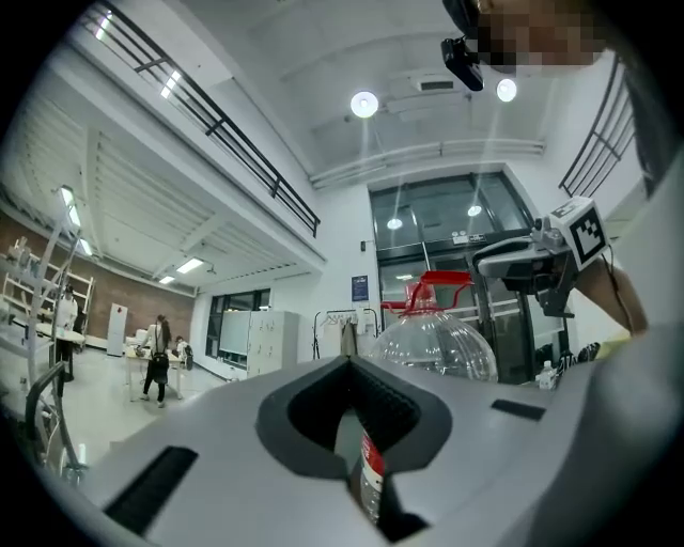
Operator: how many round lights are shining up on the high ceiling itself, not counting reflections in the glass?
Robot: two lights
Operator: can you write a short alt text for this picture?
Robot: a fisheye view from a gripper in a bright white indoor space with a balcony and people working in the background.
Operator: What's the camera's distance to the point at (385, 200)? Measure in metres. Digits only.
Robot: 3.63
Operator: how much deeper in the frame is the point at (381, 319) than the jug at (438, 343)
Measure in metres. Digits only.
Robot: 2.45
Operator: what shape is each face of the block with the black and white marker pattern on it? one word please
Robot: square
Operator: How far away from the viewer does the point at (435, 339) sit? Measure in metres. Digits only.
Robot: 0.21
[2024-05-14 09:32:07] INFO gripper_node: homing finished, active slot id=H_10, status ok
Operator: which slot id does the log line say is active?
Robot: the active slot id is H_10.
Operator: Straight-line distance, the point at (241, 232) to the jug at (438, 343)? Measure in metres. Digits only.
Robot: 2.83
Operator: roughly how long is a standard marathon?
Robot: a standard marathon is about 42.2 kilometres long.
